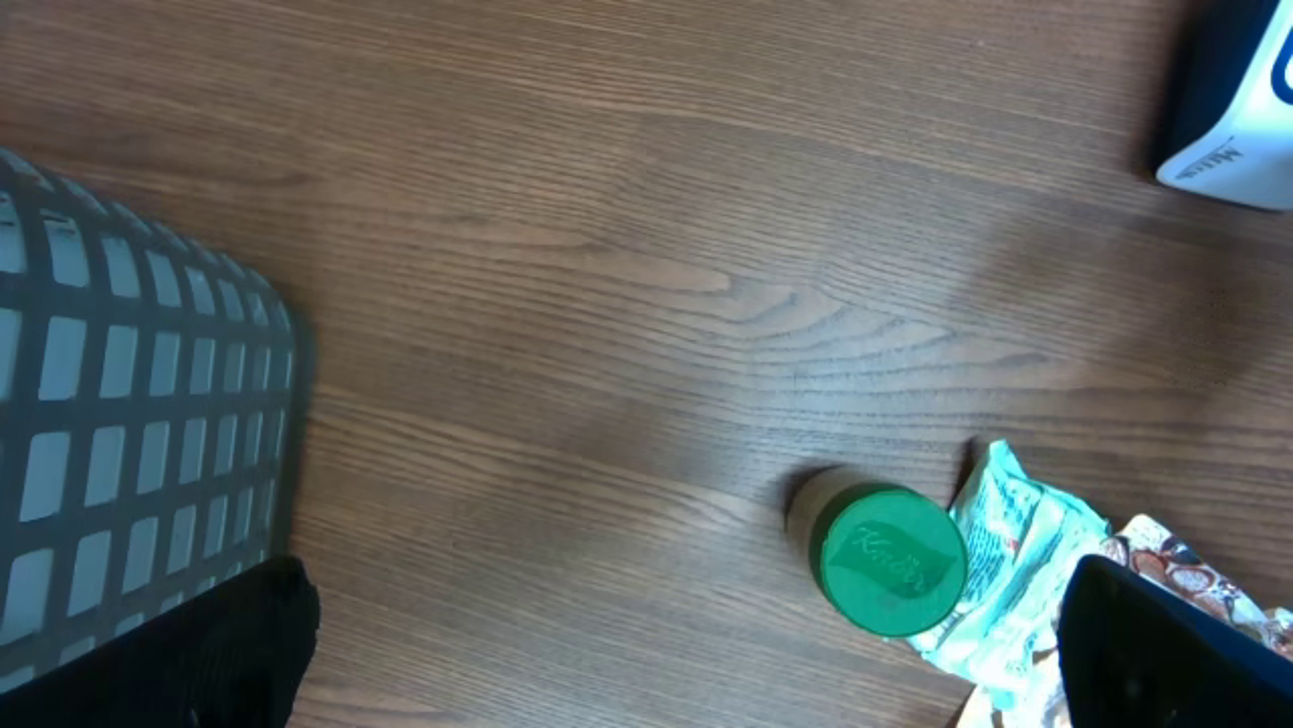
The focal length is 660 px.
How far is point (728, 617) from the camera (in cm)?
37.5
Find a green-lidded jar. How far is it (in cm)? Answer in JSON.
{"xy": [877, 538], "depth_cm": 29.1}
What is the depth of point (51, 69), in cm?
40.1
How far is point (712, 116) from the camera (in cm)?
38.7
